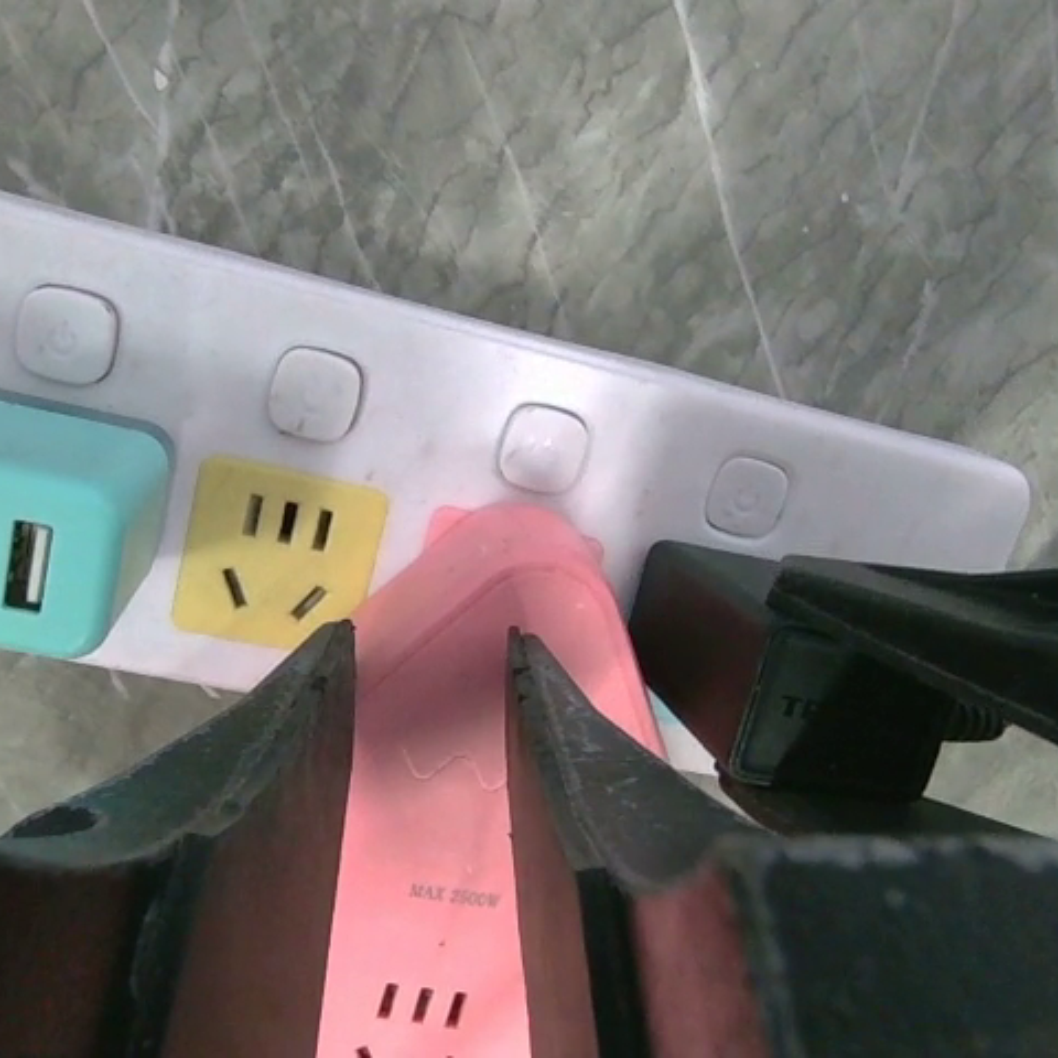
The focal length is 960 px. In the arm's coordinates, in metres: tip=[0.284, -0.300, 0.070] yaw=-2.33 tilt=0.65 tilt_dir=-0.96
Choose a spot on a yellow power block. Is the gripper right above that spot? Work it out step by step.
Yellow power block: at (283, 527)
Going straight down, the gripper lands at: (432, 646)
Error right in the picture ~ -0.024 m
Error up in the picture ~ 0.012 m
Picture right, in the arm's axes = (cos(yaw), sin(yaw)) = (cos(-2.33), sin(-2.33)) = (-0.688, -0.725)
Picture up, in the arm's axes = (-sin(yaw), cos(yaw)) = (0.725, -0.688)
Move = error right * picture right + error up * picture up = -0.024 * (-0.688, -0.725) + 0.012 * (0.725, -0.688) = (0.025, 0.009) m
Goal = tip + move = (0.284, -0.300) + (0.025, 0.009) = (0.309, -0.291) m
Distance to move = sqrt(0.025**2 + 0.009**2) = 0.027 m
Lined up (within 0.02 m)? 0.027 >= 0.02, so no
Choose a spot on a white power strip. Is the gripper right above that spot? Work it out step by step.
White power strip: at (29, 298)
Going straight down, the gripper lands at: (432, 646)
Error right in the picture ~ -0.063 m
Error up in the picture ~ 0.052 m
Picture right, in the arm's axes = (cos(yaw), sin(yaw)) = (cos(-2.33), sin(-2.33)) = (-0.688, -0.725)
Picture up, in the arm's axes = (-sin(yaw), cos(yaw)) = (0.725, -0.688)
Move = error right * picture right + error up * picture up = -0.063 * (-0.688, -0.725) + 0.052 * (0.725, -0.688) = (0.081, 0.010) m
Goal = tip + move = (0.284, -0.300) + (0.081, 0.010) = (0.365, -0.290) m
Distance to move = sqrt(0.081**2 + 0.010**2) = 0.082 m
Lined up (within 0.02 m)? 0.082 >= 0.02, so no
